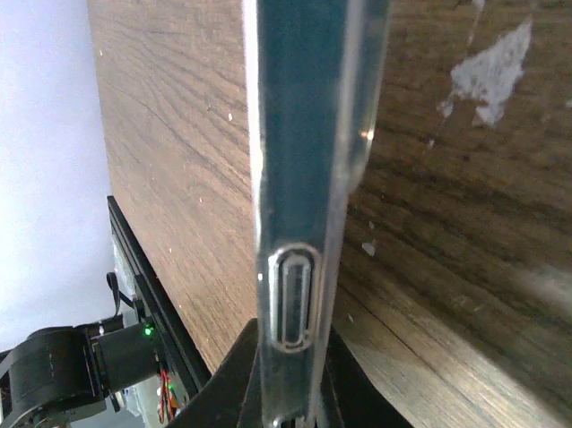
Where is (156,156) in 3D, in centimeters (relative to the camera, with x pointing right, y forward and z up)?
(-11.0, 29.5, 4.9)

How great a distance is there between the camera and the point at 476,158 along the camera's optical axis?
7.9cm

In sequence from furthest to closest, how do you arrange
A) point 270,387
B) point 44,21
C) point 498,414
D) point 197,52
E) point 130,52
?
point 44,21 > point 130,52 > point 197,52 > point 498,414 > point 270,387

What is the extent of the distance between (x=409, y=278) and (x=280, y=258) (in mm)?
67

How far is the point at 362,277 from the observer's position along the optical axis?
0.385 feet

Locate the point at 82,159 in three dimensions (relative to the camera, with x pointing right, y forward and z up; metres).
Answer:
(-0.325, 0.553, 0.087)

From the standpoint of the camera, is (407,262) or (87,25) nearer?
(407,262)

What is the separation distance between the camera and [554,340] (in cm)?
7.3

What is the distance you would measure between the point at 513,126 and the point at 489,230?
0.02m

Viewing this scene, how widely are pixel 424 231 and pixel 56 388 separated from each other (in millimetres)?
365

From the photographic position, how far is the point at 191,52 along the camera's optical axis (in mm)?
196

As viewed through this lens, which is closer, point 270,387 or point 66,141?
point 270,387

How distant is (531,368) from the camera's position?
0.08 meters

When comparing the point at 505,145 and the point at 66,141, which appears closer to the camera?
the point at 505,145

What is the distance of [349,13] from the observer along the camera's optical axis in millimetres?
35

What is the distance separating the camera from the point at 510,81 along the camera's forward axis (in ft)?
0.23

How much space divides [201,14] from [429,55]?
0.14m

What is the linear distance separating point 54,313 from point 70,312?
0.089ft

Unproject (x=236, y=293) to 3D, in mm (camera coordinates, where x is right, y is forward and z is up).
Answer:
(-30, 210, -48)

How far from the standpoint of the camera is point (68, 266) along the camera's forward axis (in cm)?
62.5

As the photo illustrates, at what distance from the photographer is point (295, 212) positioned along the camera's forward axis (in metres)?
0.04

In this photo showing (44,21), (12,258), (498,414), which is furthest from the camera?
(12,258)

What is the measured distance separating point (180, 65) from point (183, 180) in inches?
3.03
